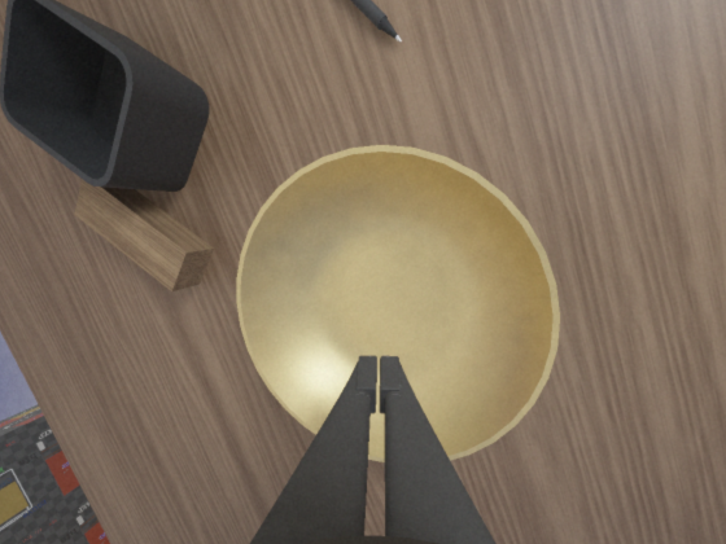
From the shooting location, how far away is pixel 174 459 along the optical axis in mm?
328

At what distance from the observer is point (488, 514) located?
21.8 centimetres

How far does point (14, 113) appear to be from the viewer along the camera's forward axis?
22.8 centimetres

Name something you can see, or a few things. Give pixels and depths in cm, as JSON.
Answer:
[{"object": "pen", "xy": [362, 3], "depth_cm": 17.9}, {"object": "block", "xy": [144, 235], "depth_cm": 24.4}, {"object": "bowl", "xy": [399, 292], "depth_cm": 20.6}, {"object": "bin", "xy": [87, 96], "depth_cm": 25.9}]

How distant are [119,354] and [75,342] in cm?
6.3

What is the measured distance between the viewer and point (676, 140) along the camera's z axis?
146 mm

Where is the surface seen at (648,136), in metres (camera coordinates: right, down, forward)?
(0.147, -0.069, 0.149)

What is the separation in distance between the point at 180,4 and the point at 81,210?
17.2 centimetres

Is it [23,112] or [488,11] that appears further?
[23,112]

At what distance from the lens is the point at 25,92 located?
0.231 m

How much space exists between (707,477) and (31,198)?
58.1cm

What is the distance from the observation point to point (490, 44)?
0.547 feet

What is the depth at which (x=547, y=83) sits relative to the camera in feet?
0.526

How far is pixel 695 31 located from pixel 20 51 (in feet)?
1.266

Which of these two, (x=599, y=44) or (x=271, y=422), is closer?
(x=599, y=44)

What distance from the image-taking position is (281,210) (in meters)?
0.184

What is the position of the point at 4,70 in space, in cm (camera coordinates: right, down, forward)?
(-22.9, -12.9, 21.8)
